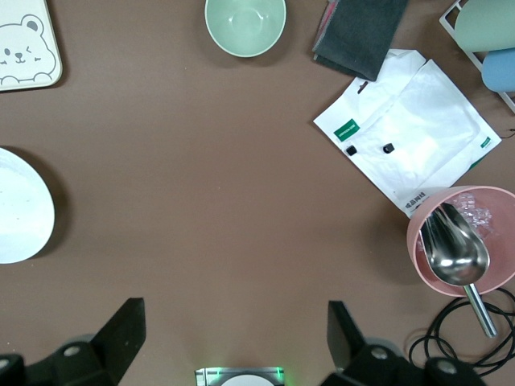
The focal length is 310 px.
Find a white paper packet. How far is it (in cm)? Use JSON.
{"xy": [414, 110], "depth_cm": 53.7}
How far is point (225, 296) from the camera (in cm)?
63.9
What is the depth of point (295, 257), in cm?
61.7
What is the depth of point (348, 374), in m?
0.091
